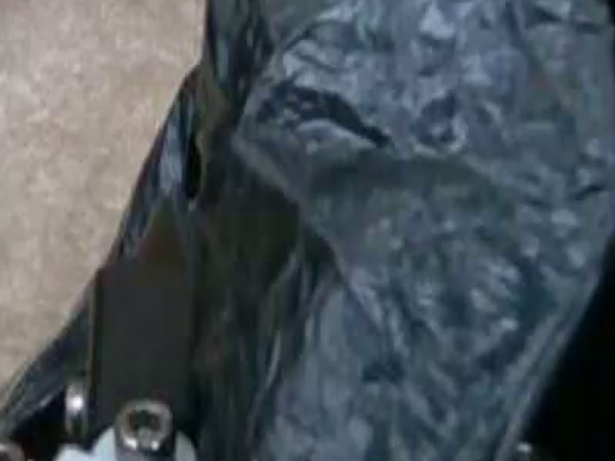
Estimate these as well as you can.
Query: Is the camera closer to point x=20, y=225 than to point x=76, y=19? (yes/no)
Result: yes
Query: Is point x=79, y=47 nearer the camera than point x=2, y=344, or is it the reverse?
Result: point x=2, y=344
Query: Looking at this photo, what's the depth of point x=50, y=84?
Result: approx. 50.8 cm
